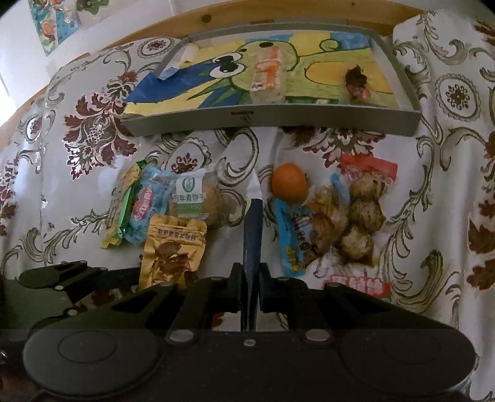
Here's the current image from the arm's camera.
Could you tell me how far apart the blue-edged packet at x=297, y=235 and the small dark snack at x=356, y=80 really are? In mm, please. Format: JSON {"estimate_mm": 212}
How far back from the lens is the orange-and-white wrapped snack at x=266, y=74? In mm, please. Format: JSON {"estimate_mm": 230}
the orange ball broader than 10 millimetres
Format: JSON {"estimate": true}
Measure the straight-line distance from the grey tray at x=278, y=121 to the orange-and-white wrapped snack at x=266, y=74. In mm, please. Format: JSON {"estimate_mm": 65}
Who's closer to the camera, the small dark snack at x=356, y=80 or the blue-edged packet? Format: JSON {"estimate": "blue-edged packet"}
